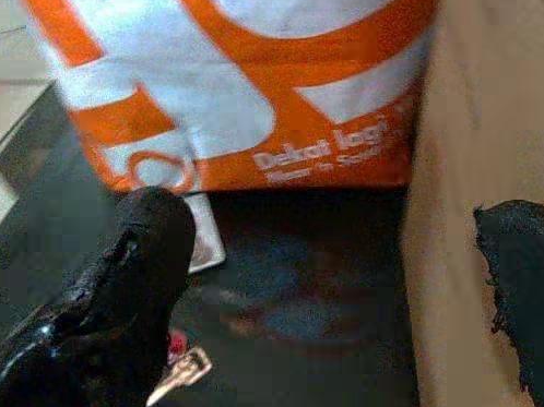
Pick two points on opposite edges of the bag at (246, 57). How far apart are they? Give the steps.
Physical span ~ 23.2 cm
Opposite edges: (45, 57), (425, 57)
Span in the image = 425 - 45 = 380 px
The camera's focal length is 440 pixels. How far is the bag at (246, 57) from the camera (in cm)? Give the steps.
Depth = focal length * physical span / span in the image = 440 * 23.2 / 380 = 26.9 cm
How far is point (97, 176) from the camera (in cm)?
39.9
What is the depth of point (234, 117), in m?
0.279
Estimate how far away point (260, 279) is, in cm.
31.2
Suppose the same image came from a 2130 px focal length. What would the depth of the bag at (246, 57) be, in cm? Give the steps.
Depth = focal length * physical span / span in the image = 2130 * 23.2 / 380 = 130.0 cm
